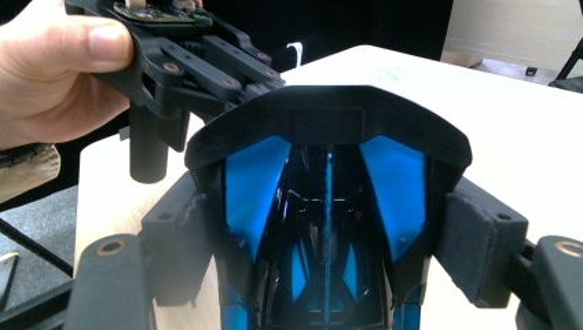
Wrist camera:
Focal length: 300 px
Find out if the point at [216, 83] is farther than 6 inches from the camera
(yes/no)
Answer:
No.
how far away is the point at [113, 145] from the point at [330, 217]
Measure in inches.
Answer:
19.9 inches.
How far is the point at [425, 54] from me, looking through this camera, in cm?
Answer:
136.2 centimetres.
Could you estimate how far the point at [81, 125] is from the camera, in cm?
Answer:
18.0 centimetres.
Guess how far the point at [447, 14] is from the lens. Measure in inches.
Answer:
48.9 inches.
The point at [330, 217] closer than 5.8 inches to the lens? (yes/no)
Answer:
Yes.
